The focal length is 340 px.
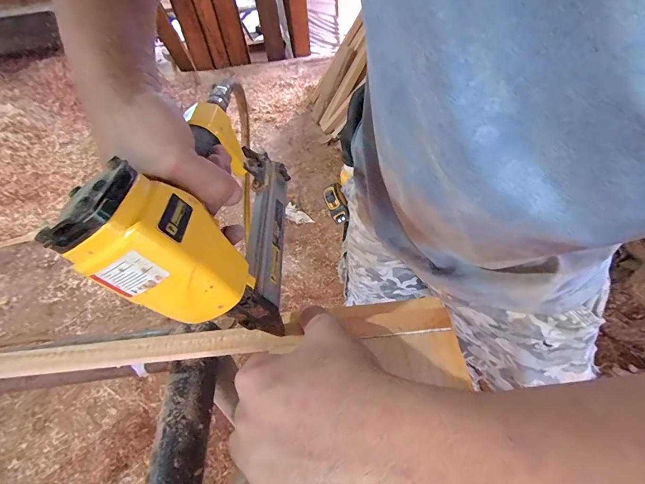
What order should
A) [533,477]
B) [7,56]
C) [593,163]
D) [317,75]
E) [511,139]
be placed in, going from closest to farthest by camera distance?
[533,477], [593,163], [511,139], [7,56], [317,75]

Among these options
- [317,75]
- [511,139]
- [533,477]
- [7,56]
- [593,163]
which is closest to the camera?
[533,477]

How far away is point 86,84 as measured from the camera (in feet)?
0.71

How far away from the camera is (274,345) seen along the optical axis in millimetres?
289

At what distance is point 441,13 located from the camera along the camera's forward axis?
0.17 m

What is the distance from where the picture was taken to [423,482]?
173 mm

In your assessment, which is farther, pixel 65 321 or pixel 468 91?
pixel 65 321

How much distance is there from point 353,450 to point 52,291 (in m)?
1.67

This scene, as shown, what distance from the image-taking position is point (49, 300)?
54.49 inches

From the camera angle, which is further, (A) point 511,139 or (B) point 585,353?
(B) point 585,353

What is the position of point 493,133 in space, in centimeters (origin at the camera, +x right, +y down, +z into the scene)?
(10.4, -6.6, 21.0)

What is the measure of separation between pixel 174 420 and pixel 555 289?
0.41 meters

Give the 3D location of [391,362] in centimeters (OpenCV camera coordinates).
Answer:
(5.4, 9.5, 27.2)

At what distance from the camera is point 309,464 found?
0.20 metres

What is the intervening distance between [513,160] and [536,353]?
0.32 m

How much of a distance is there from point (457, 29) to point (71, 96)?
2756mm

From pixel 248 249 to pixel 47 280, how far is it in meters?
1.60

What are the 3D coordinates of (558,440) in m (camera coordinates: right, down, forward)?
(0.106, 0.090, 0.155)

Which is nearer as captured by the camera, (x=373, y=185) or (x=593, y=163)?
(x=593, y=163)

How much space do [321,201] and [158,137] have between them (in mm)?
1528

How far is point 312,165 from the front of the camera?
188.7cm

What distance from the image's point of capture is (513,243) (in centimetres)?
29.4

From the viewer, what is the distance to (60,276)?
4.772ft
